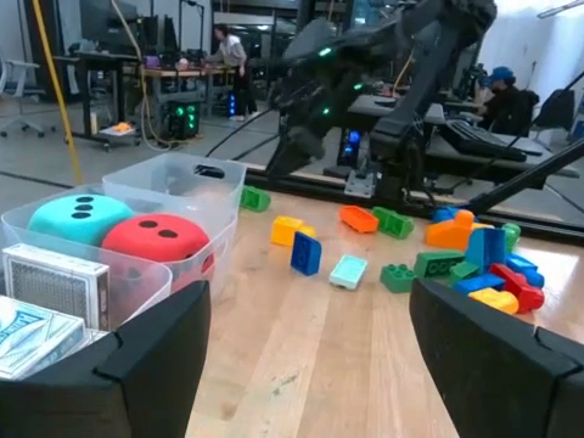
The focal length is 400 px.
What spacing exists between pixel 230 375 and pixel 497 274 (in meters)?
0.354

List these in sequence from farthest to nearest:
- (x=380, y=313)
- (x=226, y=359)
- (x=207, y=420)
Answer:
(x=380, y=313), (x=226, y=359), (x=207, y=420)

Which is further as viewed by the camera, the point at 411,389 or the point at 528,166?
the point at 528,166

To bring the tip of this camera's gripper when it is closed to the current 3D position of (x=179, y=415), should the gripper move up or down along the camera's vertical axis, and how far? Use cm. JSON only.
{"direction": "down", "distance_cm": 2.0}

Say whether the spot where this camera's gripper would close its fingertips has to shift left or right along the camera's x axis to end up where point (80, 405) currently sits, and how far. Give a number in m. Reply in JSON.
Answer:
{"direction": "left", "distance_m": 0.030}

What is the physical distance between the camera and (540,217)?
0.778 meters

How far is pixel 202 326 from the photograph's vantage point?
9.4 centimetres

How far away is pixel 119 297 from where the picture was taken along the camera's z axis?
327 mm

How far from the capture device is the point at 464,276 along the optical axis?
0.477 metres

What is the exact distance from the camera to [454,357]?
86mm

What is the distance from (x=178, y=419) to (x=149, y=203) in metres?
0.406

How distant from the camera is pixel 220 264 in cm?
41.5

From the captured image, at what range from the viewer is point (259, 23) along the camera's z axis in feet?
13.742

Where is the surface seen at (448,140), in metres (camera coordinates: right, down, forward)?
(0.407, -0.205, 1.054)

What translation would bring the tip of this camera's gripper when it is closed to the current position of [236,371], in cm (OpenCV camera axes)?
(-5.0, 10.5, 20.9)

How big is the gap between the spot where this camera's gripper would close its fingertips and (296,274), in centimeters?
38.2

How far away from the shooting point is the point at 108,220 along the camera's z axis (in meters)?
0.366

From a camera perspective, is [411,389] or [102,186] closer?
[411,389]

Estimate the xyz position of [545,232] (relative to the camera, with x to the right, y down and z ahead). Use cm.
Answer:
(44.6, 2.5, 71.4)

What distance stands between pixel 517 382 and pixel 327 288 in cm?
39.9

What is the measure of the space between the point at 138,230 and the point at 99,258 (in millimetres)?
39

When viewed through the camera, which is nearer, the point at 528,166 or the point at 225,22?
the point at 528,166

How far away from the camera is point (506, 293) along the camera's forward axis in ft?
1.469

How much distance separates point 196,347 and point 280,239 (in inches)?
18.53

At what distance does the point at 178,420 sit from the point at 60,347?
24.7 cm

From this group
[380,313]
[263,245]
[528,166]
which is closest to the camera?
[380,313]

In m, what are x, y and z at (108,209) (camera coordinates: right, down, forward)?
(-0.180, -0.009, 0.377)
